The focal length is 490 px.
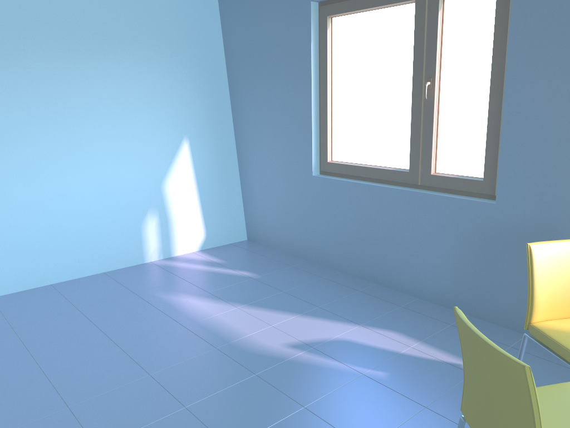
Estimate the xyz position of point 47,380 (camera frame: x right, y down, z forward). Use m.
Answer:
(-1.16, 0.81, 2.41)

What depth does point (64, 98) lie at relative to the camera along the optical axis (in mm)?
3604

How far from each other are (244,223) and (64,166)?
5.51 ft

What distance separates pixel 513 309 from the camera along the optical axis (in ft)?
9.11

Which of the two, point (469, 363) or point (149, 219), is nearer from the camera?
point (469, 363)

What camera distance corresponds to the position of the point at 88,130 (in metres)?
3.72

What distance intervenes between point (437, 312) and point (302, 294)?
89 centimetres

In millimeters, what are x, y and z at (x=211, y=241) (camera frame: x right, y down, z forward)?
(-665, 248, 4452)

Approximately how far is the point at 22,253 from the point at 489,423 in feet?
10.7

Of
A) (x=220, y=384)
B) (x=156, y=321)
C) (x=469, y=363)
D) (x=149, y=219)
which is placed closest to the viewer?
(x=469, y=363)

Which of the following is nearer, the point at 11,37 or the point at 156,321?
the point at 156,321

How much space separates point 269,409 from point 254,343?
605 millimetres

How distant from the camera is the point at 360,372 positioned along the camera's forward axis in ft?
7.93

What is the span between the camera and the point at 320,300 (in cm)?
328

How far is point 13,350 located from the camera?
2.71 metres

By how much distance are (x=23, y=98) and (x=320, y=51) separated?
6.98ft

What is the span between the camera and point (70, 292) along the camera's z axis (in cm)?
351

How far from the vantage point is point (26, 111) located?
3.45m

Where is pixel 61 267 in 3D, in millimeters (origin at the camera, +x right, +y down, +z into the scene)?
(-1674, 402, 3697)

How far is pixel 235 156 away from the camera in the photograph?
15.0 feet

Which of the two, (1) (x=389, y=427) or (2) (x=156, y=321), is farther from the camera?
(2) (x=156, y=321)

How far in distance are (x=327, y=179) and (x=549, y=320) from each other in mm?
1951

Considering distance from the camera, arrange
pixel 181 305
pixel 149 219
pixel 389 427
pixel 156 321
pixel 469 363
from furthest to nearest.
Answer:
pixel 149 219, pixel 181 305, pixel 156 321, pixel 389 427, pixel 469 363
